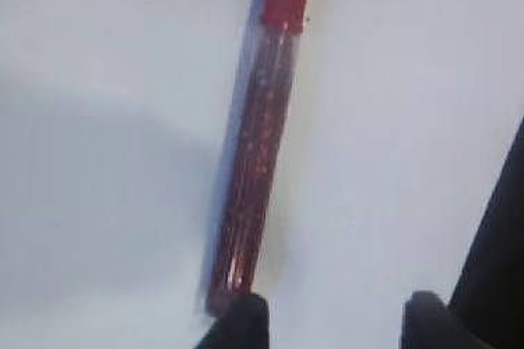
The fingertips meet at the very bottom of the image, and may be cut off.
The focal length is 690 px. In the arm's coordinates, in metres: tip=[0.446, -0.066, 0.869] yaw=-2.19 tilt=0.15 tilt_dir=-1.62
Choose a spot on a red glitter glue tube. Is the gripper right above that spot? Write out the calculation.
Red glitter glue tube: at (260, 115)
Where the gripper would land: (290, 164)
Offset right in the image ~ -0.010 m
Offset up in the image ~ 0.019 m
Image right, in the arm's axes = (cos(yaw), sin(yaw)) = (cos(-2.19), sin(-2.19)) = (-0.580, -0.814)
Image up, in the arm's axes = (-sin(yaw), cos(yaw)) = (0.814, -0.580)
Move = offset right * image right + offset up * image up = -0.010 * (-0.580, -0.814) + 0.019 * (0.814, -0.580) = (0.021, -0.003) m
Target = tip + move = (0.446, -0.066) + (0.021, -0.003) = (0.467, -0.069) m
Length of the move = sqrt(0.021**2 + (-0.003)**2) = 0.021 m
Lined up (within 0.02 m)? 0.021 >= 0.02, so no
